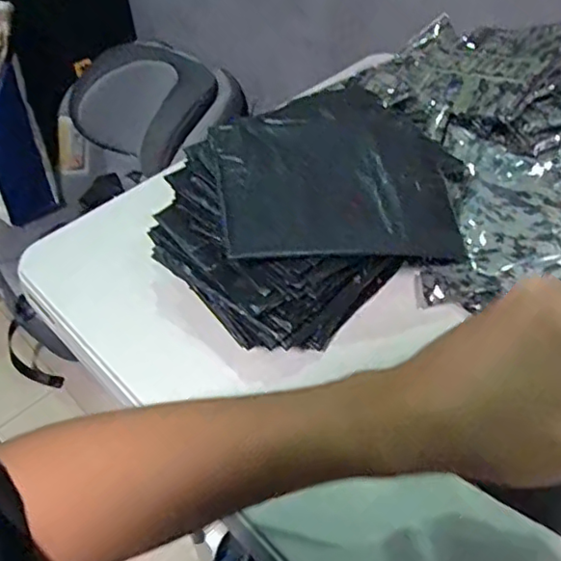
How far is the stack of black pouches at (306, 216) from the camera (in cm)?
53.3
